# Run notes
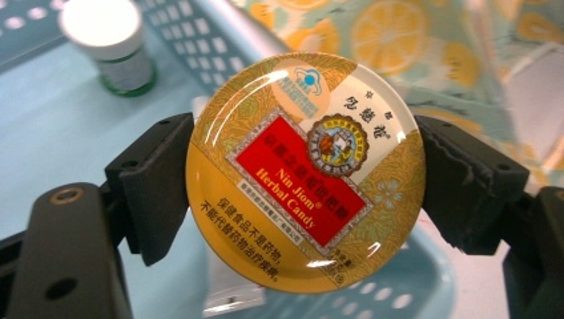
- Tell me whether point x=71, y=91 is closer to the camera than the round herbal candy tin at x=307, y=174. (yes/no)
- No.
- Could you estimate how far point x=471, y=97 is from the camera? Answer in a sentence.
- I'd say 18.1 cm.
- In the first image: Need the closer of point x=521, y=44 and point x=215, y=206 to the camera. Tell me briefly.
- Closer: point x=215, y=206
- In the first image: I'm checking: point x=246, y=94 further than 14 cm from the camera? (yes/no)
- No.
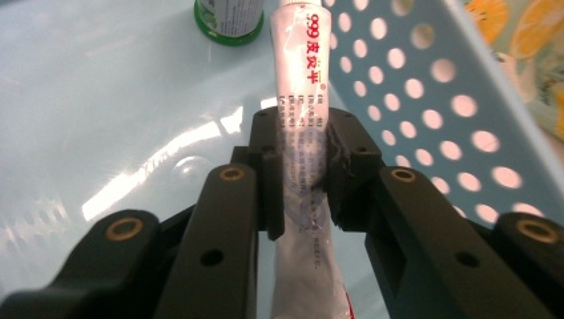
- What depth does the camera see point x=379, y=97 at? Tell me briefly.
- About 14.2 cm.
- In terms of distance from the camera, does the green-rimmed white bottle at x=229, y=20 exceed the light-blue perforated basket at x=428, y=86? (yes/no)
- Yes.
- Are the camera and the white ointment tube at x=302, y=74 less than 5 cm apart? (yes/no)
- No.
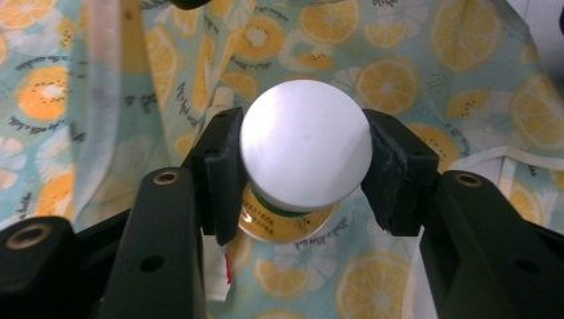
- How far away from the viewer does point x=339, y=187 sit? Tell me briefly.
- Roughly 8.0 cm.
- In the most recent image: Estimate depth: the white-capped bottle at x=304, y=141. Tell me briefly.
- Around 8.1 cm.
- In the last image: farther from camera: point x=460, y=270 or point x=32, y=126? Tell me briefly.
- point x=32, y=126
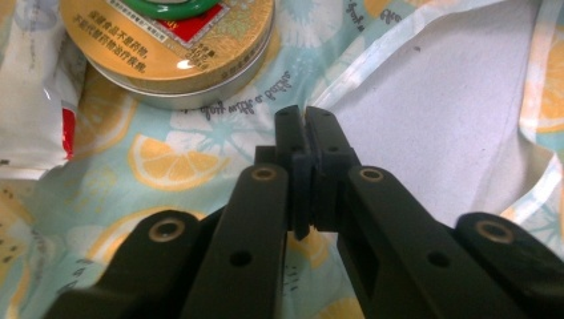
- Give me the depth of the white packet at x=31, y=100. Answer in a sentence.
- I'd estimate 9.1 cm.
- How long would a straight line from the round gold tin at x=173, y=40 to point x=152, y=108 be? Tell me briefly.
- approx 3.0 cm
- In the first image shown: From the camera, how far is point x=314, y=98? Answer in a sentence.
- Its depth is about 7.5 cm.
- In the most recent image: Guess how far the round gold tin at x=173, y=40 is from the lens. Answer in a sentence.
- The camera is 9.2 cm from the round gold tin at x=173, y=40.
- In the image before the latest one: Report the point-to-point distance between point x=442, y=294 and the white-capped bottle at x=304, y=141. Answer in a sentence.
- It comes to 5.1 cm.
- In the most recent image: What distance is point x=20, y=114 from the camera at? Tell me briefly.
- 9.0 cm from the camera.
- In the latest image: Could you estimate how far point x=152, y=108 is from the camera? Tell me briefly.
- Depth: 11.1 cm.
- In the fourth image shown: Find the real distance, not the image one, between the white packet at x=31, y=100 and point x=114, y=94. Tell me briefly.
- 2.6 cm or so.
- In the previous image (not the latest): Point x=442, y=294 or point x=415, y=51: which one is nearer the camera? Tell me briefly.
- Going with point x=442, y=294.
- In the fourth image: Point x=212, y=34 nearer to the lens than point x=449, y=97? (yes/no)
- Yes.
